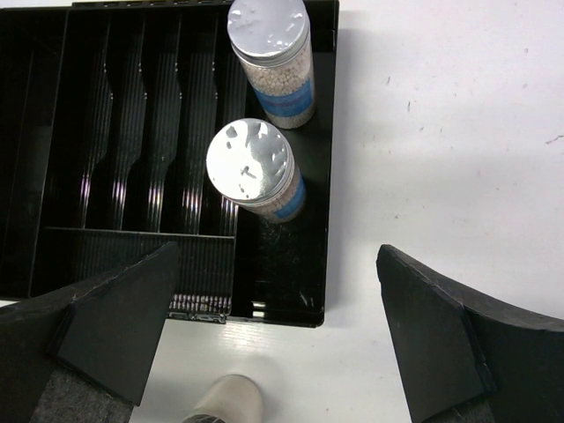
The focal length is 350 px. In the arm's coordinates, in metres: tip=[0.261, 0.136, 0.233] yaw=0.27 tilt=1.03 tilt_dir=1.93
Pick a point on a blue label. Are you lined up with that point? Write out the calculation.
Blue label: pixel (285, 106)
Going straight down, the gripper lands at: (317, 257)
Gap right in the picture ~ -0.022 m
Gap up in the picture ~ 0.137 m
Picture right, in the arm's axes = (cos(yaw), sin(yaw)) = (cos(0.27), sin(0.27)) = (0.964, 0.267)
Picture up, in the arm's axes = (-sin(yaw), cos(yaw)) = (-0.267, 0.964)
Move = gap right * picture right + gap up * picture up = -0.022 * (0.964, 0.267) + 0.137 * (-0.267, 0.964) = (-0.058, 0.126) m
Goal = tip + move = (0.261, 0.136) + (-0.058, 0.126) = (0.203, 0.262) m
Distance to move = sqrt((-0.058)**2 + 0.126**2) = 0.139 m
Lined up (within 0.02 m)? 0.139 >= 0.02, so no
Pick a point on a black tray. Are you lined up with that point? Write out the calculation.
Black tray: pixel (120, 90)
Going straight down, the gripper lands at: (317, 257)
Gap right in the picture ~ -0.225 m
Gap up in the picture ~ 0.192 m
Picture right, in the arm's axes = (cos(yaw), sin(yaw)) = (cos(0.27), sin(0.27)) = (0.964, 0.267)
Picture up, in the arm's axes = (-sin(yaw), cos(yaw)) = (-0.267, 0.964)
Move = gap right * picture right + gap up * picture up = -0.225 * (0.964, 0.267) + 0.192 * (-0.267, 0.964) = (-0.268, 0.125) m
Goal = tip + move = (0.261, 0.136) + (-0.268, 0.125) = (-0.007, 0.261) m
Distance to move = sqrt((-0.268)**2 + 0.125**2) = 0.296 m
Lined up (within 0.02 m)? 0.296 >= 0.02, so no
